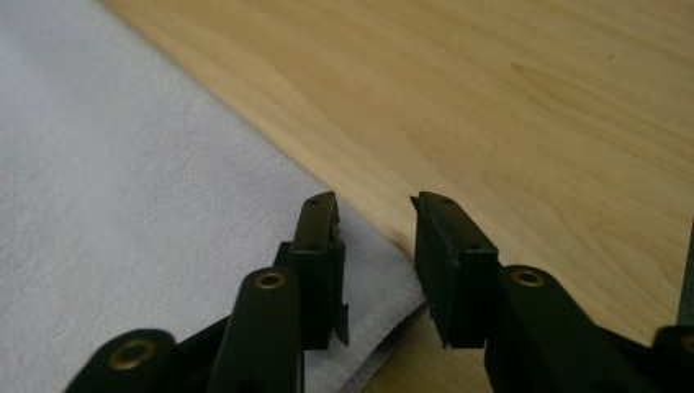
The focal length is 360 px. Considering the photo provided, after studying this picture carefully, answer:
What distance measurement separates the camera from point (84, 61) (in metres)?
0.123

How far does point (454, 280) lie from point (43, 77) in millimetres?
146

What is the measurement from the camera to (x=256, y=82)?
0.462 feet

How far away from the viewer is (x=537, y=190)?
13.0 cm

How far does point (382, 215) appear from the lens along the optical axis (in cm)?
12.2

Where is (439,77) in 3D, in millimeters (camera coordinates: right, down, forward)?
(39, -49, 148)

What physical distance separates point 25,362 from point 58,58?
101 mm

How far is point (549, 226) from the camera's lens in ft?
0.410

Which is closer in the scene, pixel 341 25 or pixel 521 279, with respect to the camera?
pixel 521 279

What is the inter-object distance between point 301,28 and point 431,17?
2.33 inches

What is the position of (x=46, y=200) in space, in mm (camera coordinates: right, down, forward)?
(-80, 1, 95)

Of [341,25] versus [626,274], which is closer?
[626,274]

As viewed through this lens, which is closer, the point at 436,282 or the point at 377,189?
the point at 436,282

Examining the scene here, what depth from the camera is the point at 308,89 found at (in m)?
0.141

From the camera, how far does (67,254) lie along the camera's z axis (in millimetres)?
89

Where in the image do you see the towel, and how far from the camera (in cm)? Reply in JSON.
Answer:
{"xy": [123, 203], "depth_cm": 9.5}

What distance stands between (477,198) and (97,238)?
0.117 meters

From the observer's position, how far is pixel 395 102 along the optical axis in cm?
14.1
